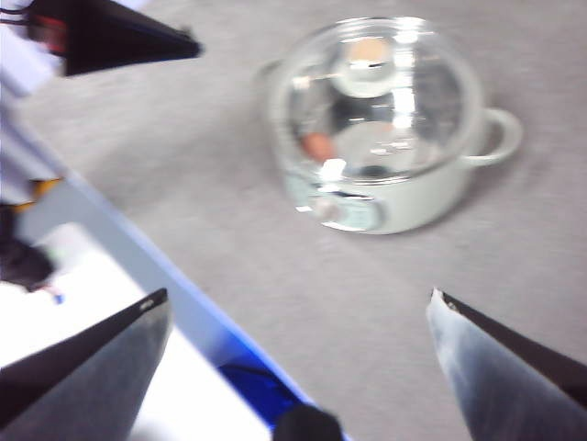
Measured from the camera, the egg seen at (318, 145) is 54.3 centimeters away.
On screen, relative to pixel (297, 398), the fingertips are higher.
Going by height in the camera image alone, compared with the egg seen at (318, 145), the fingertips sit lower.
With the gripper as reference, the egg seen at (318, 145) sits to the right.
